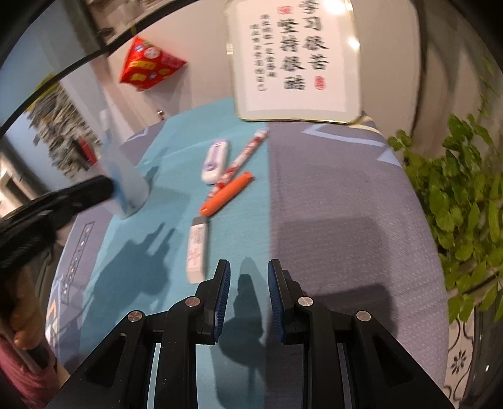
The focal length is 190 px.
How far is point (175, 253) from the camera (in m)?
0.183
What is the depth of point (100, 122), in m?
0.179
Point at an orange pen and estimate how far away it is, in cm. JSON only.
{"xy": [222, 198], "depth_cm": 19.4}
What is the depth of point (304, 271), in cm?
13.9
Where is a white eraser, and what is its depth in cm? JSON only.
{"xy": [215, 162], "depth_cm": 22.0}
